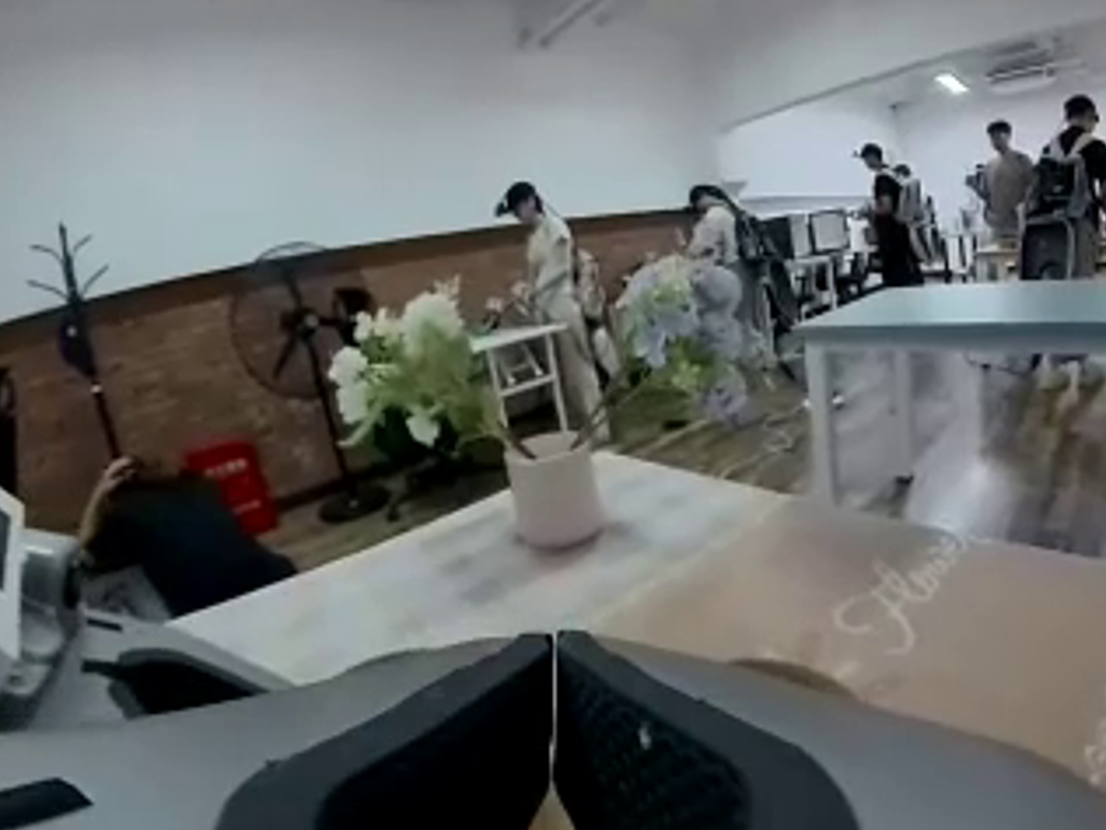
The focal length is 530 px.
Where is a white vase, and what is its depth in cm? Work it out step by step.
Pixel: (554, 481)
Opposite edges: (511, 496), (595, 484)
Span in the image = sqrt((595 - 511)**2 + (496 - 484)**2) = 85 px
True span ~ 7.8 cm
Distance from the camera = focal length * true span / span in the image = 530 * 7.8 / 85 = 48.6 cm
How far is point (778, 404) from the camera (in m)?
3.074
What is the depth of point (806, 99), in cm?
369.2
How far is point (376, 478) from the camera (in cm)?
301.8
